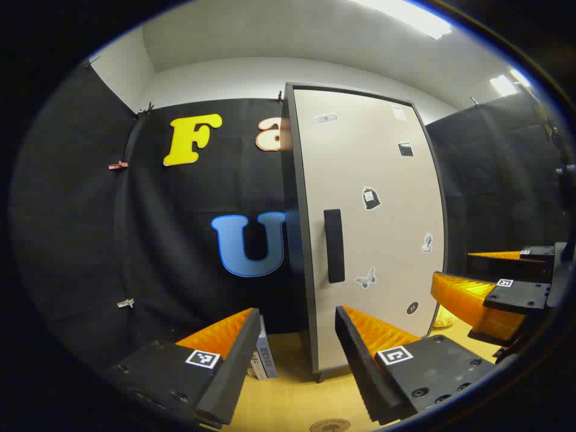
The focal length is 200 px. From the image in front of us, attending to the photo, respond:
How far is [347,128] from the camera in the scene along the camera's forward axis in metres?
0.366

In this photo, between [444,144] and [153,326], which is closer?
[153,326]

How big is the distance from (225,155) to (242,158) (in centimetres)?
7.7

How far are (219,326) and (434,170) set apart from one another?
55.1 centimetres

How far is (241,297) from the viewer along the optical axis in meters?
0.769

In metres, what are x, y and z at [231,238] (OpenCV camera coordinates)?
(-0.239, 0.107, 0.779)

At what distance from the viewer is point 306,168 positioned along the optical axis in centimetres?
35.5

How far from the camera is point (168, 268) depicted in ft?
2.320

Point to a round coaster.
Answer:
(330,425)

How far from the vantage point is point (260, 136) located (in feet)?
2.776

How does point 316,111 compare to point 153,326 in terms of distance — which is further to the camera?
point 153,326

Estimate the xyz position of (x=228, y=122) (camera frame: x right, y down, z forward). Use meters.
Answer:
(-0.293, -0.526, 0.812)

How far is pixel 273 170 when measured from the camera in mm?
836

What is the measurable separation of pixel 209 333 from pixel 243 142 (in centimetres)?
88.0

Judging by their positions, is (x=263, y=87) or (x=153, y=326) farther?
(x=263, y=87)

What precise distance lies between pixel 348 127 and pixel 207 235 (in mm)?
689

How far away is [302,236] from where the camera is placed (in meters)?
0.348

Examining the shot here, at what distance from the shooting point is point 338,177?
0.359 meters
